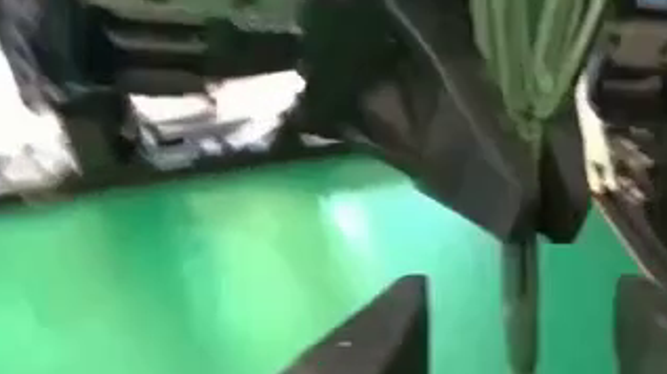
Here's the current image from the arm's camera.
depth order pixel column 356, row 337 vs pixel column 125, row 309 - farther: pixel column 125, row 309
viewer distance to pixel column 249, row 307: 428 millimeters
3D dist pixel column 356, row 337 to pixel column 274, row 259: 386 millimeters
range pixel column 411, row 38 to pixel column 249, row 307: 303 millimeters
range pixel column 211, row 297 to pixel column 510, row 99: 341 millimeters
farther item, pixel column 274, row 259 vs pixel column 411, row 38: pixel column 274, row 259
farthest of pixel column 510, row 99 and pixel column 211, row 297: pixel column 211, row 297
